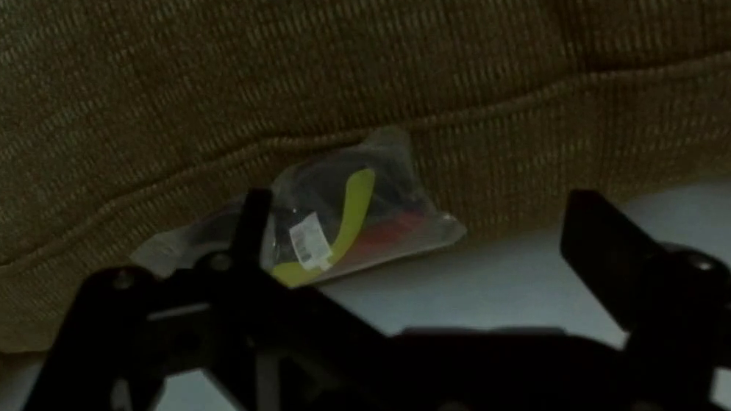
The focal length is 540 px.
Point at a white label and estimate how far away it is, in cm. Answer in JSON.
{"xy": [309, 240], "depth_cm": 25.5}
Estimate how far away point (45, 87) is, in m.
0.246
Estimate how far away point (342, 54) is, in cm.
22.7
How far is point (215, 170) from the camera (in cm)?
25.9
